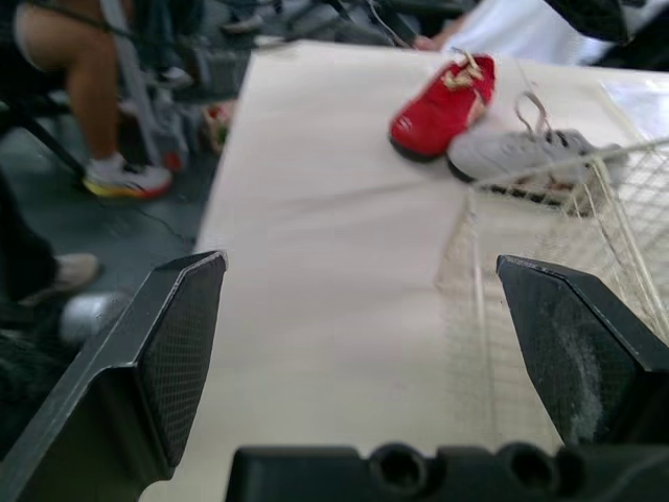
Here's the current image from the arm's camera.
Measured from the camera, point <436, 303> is 0.315 m away.
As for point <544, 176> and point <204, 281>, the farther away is point <544, 176>.
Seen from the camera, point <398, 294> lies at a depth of 0.319 m.
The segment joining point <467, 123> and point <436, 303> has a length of 0.230 m.
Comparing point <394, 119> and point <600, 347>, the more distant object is point <394, 119>.
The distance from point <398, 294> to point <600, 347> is 0.254 m.
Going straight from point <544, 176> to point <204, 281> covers 0.354 m.
